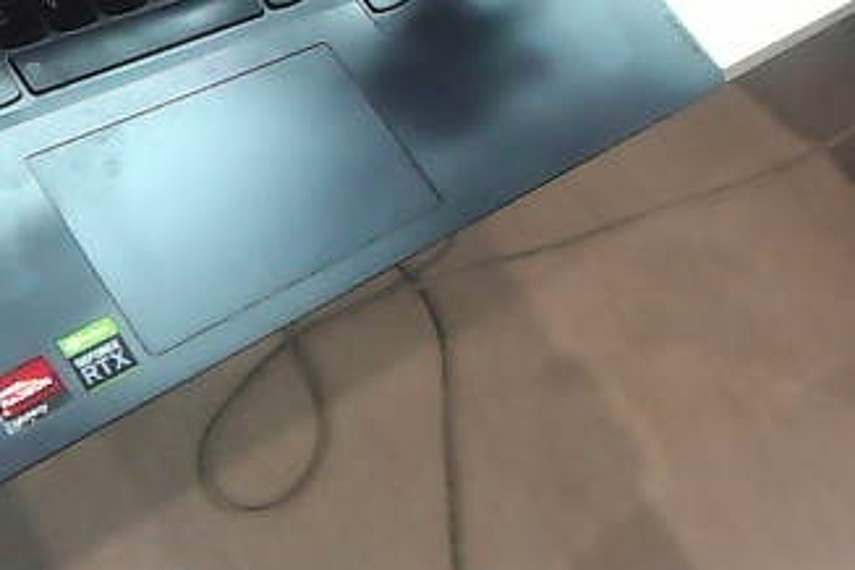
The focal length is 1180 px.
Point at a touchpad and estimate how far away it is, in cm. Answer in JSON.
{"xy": [213, 200], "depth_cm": 38.6}
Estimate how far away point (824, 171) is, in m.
1.64
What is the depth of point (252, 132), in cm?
40.5
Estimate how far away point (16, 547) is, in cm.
102.7
